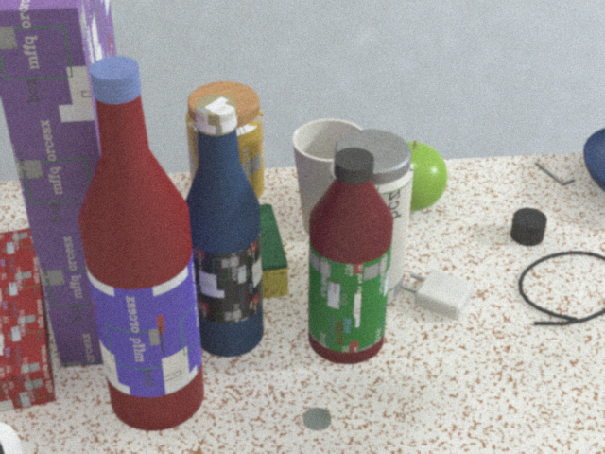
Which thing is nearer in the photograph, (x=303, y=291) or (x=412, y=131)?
(x=303, y=291)

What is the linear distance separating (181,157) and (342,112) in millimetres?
239

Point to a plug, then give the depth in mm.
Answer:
(441, 293), 852 mm

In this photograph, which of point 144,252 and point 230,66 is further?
point 230,66

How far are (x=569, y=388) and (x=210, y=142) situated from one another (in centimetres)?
35.8

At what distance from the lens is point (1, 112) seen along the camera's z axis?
1.30 metres

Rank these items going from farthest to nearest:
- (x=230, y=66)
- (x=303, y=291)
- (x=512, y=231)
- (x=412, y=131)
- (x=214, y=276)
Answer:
1. (x=412, y=131)
2. (x=230, y=66)
3. (x=512, y=231)
4. (x=303, y=291)
5. (x=214, y=276)

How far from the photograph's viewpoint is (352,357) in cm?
80.3

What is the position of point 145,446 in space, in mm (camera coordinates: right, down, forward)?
(-122, 170, 740)

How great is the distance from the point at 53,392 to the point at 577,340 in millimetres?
444

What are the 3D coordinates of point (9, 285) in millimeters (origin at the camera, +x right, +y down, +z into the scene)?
(-252, 50, 827)

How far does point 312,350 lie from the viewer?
0.82 m

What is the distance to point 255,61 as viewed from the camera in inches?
50.78

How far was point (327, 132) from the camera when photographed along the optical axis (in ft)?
3.03

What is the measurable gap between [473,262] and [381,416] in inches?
8.39

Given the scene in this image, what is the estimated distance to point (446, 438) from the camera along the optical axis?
74.8 centimetres

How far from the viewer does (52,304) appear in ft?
2.49

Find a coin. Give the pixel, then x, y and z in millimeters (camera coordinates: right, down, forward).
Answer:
(317, 419), at (12, 152, 760)

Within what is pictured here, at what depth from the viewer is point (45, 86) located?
25.13 inches
